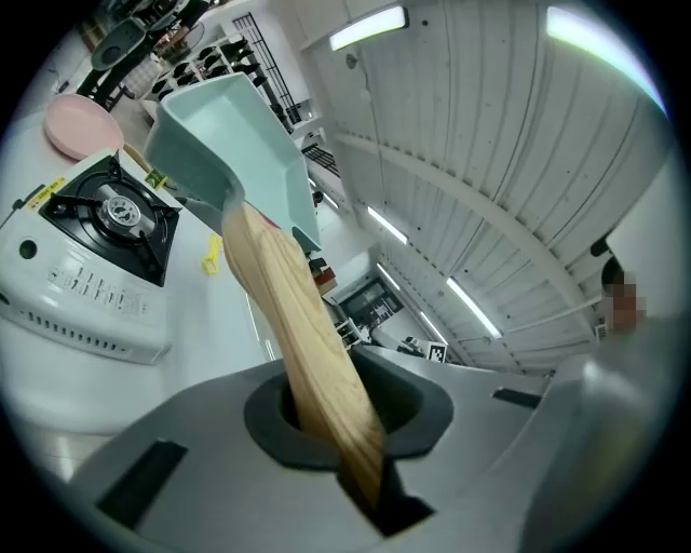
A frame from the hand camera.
Question: please estimate depth for the surface at [379, 333]
Answer: 347 millimetres

Question: Relative to the camera, is the surface at [391, 387] nearer than the surface at [430, 350]?
Answer: Yep

Question: Say the depth of the surface at [416, 404].
Answer: 51 millimetres

Question: For this image, is the surface at [296, 133] less than 3000 millimetres away from the camera?
Answer: Yep

Question: The surface at [397, 410] — depth?
Answer: 60 millimetres

Question: How far off is the surface at [296, 133] from the surface at [416, 404]?
Answer: 3001 millimetres

Question: how far is it the surface at [430, 350] to the surface at [397, 410]
Answer: 360 millimetres

